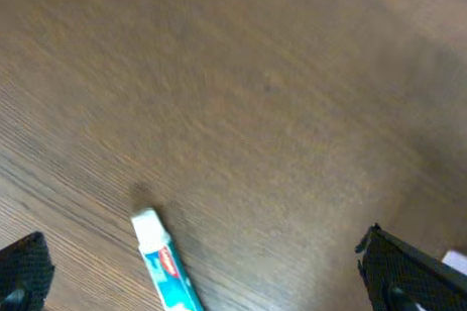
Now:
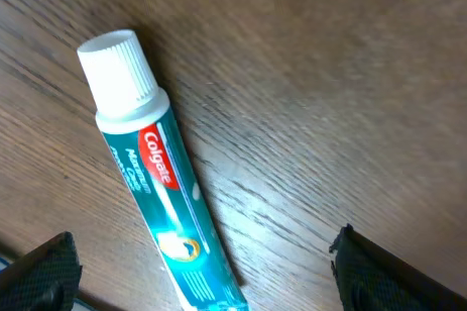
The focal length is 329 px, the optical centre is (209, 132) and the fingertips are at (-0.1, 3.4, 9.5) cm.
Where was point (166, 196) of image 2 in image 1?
[174, 282]
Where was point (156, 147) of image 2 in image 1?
[167, 257]
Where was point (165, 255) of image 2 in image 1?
out of view
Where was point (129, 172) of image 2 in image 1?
[155, 271]
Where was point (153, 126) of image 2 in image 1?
[165, 247]
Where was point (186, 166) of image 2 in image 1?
[181, 268]
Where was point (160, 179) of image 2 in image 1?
[170, 272]
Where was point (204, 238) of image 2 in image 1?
[196, 309]
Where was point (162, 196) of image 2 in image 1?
[172, 282]
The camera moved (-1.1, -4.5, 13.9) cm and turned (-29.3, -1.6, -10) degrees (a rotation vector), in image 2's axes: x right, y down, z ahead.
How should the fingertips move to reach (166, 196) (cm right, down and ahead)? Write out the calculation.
Same point in image 1: (174, 282)
Lens distortion: small
Without the rotation = (174, 282) rotated by (29.3, 1.6, 10) degrees = (177, 98)
Disparity in y = 98 - 196 = -98 px
Pixels from centre = 98 - 132 = -34 px
Depth = (focal length * move down - pixels from centre * move ahead) / disparity = (329 * (-4.5) - (-34) * 13.9) / (-98) = (-1480.5 - (-472.6)) / (-98) = -1007.9 / (-98) = 10.3 cm
Right of the camera = (x - centre x) * depth / focal length = (166 - 209) * 10.3 / 329 = -1.3 cm
Down from the camera = (y - centre y) * depth / focal length = (196 - 132) * 10.3 / 329 = 2.0 cm
From the fingertips = (right, down, depth) - fingertips = (-1.3, 2.0, 10.3) - (-0.1, 3.4, 9.5) = (-1.2, -1.4, 0.8) cm
Would closing now pinch that exact spot? maybe
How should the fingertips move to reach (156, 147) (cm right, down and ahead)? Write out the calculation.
Same point in image 1: (167, 257)
Lens distortion: small
Without the rotation = (167, 257) rotated by (29.3, 1.6, 10) degrees = (173, 76)
Disparity in y = 76 - 147 = -71 px
Pixels from centre = 76 - 132 = -56 px
Depth = (focal length * move down - pixels from centre * move ahead) / disparity = (329 * (-4.5) - (-56) * 13.9) / (-71) = (-1480.5 - (-778.4)) / (-71) = -702.1 / (-71) = 9.9 cm
Right of the camera = (x - centre x) * depth / focal length = (156 - 209) * 9.9 / 329 = -1.6 cm
Down from the camera = (y - centre y) * depth / focal length = (147 - 132) * 9.9 / 329 = 0.5 cm
From the fingertips = (right, down, depth) - fingertips = (-1.6, 0.5, 9.9) - (-0.1, 3.4, 9.5) = (-1.5, -2.9, 0.4) cm
Would closing now pinch that exact spot? no
